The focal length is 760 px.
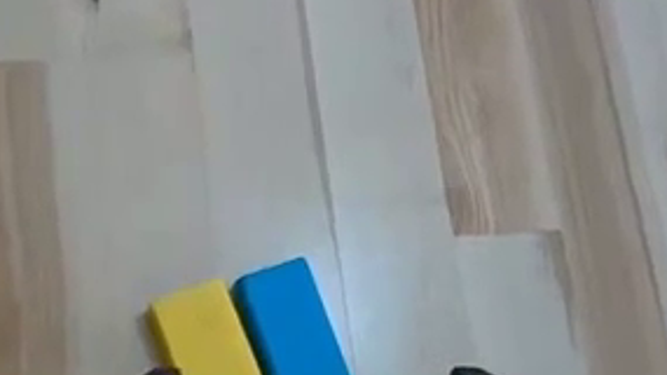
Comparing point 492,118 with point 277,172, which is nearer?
point 277,172

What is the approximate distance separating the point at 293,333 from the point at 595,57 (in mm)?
175

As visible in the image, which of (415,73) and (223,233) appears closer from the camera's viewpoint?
(223,233)

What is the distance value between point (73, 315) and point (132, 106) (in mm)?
75

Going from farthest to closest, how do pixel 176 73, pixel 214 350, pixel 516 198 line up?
pixel 516 198
pixel 176 73
pixel 214 350

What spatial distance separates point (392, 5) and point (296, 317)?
133 millimetres

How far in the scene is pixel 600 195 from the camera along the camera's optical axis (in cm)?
30.4

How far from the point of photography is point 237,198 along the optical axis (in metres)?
0.261

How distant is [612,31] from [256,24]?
0.484 ft

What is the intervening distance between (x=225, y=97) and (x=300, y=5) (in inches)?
1.91

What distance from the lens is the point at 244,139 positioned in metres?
0.269

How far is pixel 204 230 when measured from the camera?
254 mm

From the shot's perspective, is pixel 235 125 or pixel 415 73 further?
pixel 415 73

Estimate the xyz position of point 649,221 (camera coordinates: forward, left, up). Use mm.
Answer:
(306, -119, -14)

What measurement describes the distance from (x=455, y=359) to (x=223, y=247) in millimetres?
89

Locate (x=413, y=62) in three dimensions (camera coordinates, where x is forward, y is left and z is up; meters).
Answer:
(0.300, -0.029, 0.046)

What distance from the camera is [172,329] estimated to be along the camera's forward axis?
22.5cm

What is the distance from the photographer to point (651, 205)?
30.9 centimetres

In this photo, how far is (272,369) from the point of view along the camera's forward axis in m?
0.231

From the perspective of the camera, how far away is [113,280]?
0.786 ft

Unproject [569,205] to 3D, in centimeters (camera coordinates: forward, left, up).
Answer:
(29.9, -8.7, -0.7)

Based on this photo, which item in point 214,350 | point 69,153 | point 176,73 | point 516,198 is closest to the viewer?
point 214,350

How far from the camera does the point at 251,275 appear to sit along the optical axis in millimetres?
239
